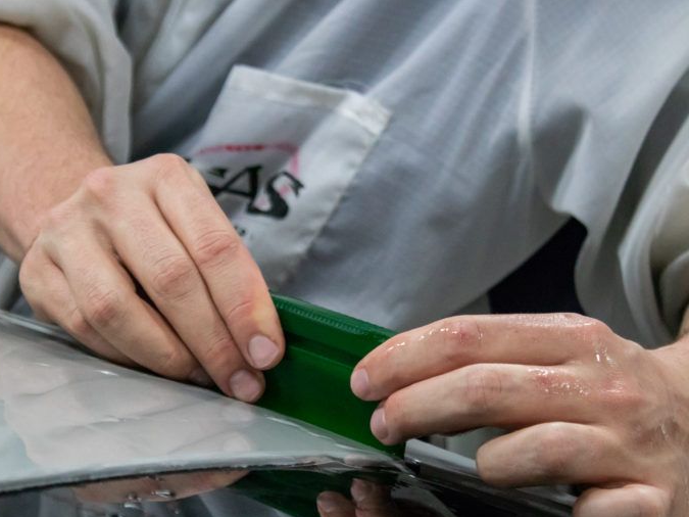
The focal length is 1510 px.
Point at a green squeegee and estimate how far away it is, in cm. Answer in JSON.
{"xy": [323, 370], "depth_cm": 55.9}
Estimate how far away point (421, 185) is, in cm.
77.8
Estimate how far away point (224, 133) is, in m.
0.787
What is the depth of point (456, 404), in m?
0.523
